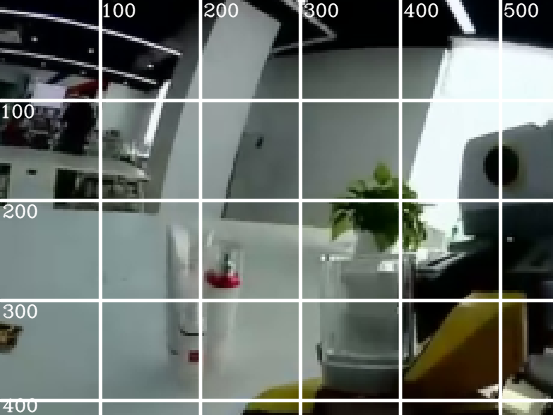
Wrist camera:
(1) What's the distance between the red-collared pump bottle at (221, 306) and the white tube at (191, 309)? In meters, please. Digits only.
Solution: 0.05
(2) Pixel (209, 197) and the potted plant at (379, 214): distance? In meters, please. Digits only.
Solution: 2.13
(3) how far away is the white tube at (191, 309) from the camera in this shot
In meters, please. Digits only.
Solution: 0.32
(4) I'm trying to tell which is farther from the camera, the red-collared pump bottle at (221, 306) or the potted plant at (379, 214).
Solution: potted plant
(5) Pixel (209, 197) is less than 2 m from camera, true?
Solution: No
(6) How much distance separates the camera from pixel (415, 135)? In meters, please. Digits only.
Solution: 2.43
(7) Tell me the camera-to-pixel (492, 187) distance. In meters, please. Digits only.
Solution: 0.15
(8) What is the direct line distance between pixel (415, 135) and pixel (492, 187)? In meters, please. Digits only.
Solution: 2.56
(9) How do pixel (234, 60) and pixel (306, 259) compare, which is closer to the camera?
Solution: pixel (306, 259)
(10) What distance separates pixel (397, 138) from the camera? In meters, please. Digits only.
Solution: 2.53
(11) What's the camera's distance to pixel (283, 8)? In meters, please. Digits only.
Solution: 2.73
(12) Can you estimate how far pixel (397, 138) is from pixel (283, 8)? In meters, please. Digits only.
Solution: 1.76
